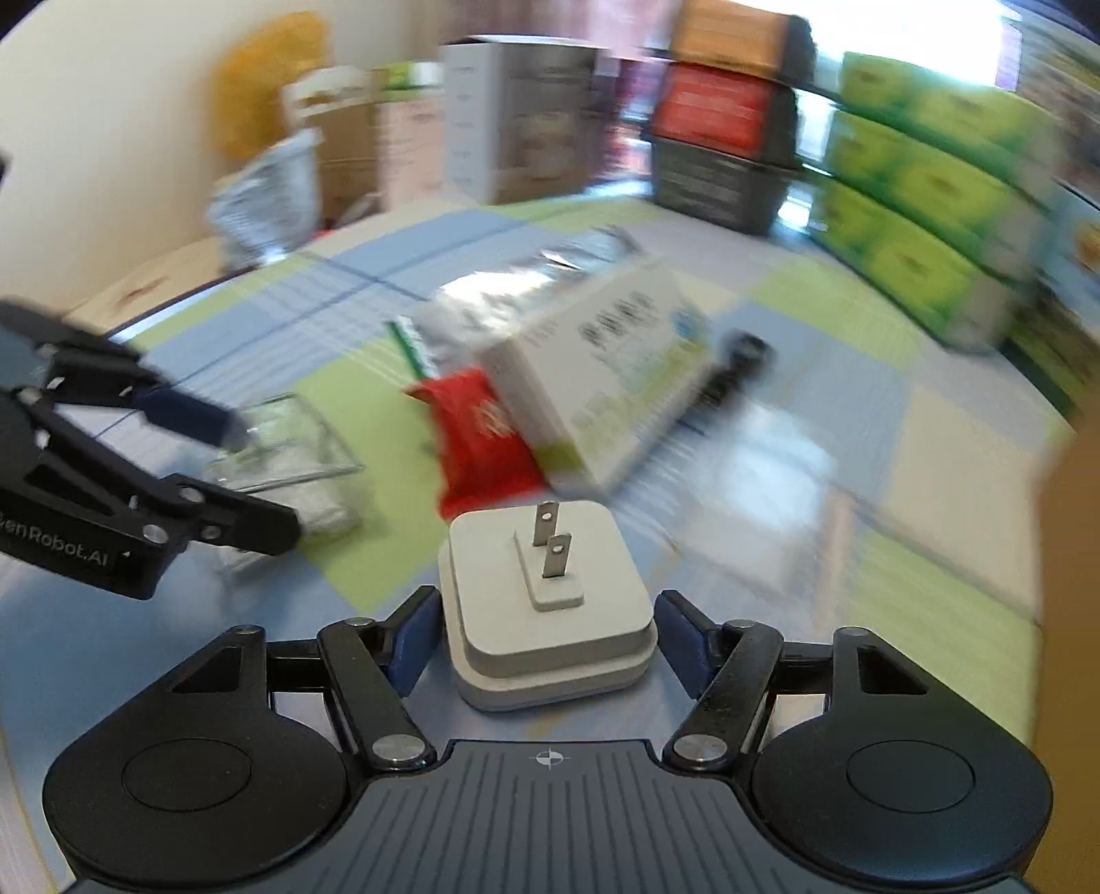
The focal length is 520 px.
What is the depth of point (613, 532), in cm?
14.3
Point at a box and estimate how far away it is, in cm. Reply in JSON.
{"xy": [524, 125], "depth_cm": 43.1}
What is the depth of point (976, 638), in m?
0.162
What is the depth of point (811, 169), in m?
0.422
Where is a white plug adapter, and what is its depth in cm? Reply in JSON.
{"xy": [548, 609], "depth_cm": 12.3}
